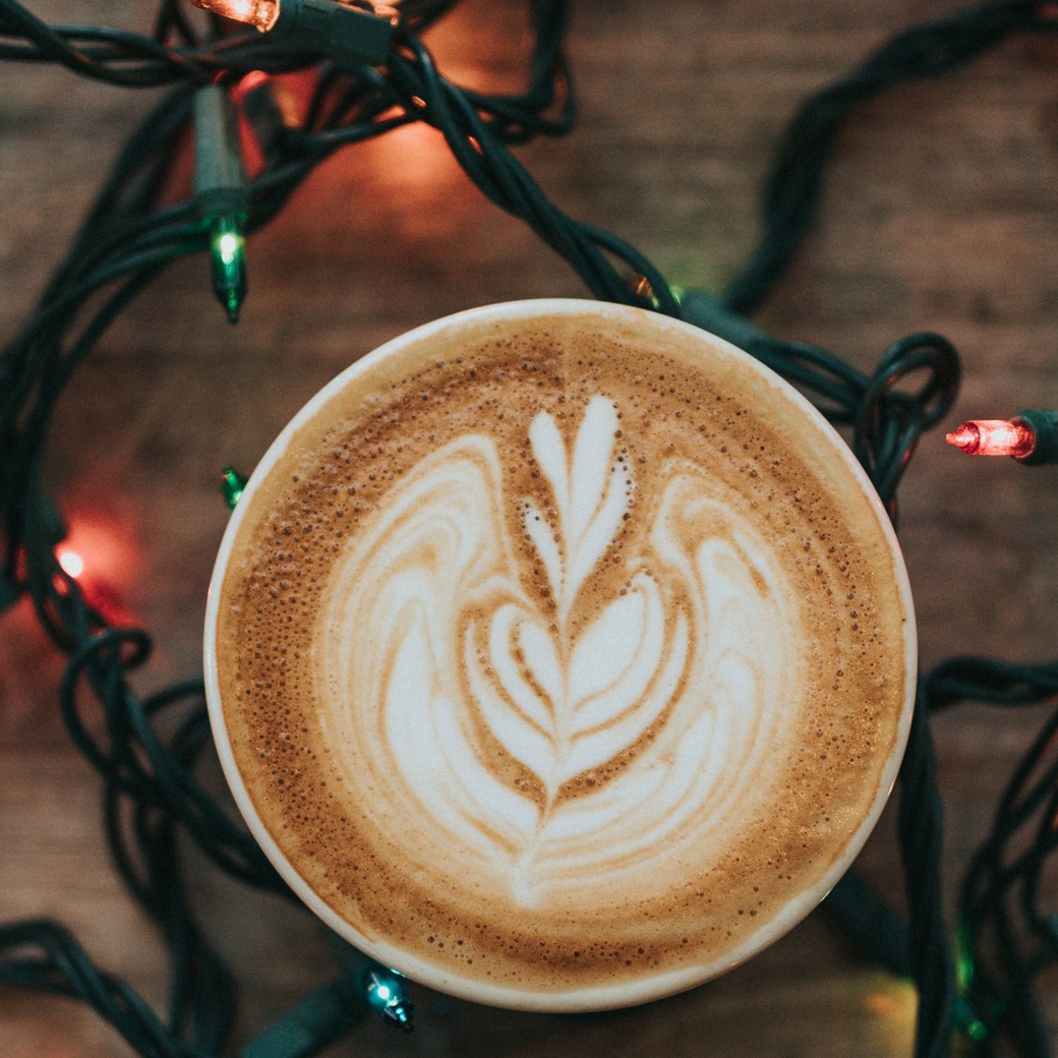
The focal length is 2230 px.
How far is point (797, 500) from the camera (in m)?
0.28
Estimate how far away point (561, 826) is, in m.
0.28
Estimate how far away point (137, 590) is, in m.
0.33
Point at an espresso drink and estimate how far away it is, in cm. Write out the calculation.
Pixel: (557, 656)
Edges: (270, 452), (850, 857)
Span in pixels = sqrt((850 - 270)^2 + (857 - 452)^2) = 707 px
Actual span ≈ 8.8 cm
Distance from the camera = focal length * actual span / span in pixels = 2230 * 8.8 / 707 = 27.8 cm
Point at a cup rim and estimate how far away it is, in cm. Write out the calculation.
Pixel: (414, 961)
Edges: (472, 307), (613, 1006)
Span in pixels = sqrt((613 - 472)^2 + (1006 - 307)^2) = 713 px
Actual span ≈ 8.7 cm
Distance from the camera = focal length * actual span / span in pixels = 2230 * 8.7 / 713 = 27.2 cm
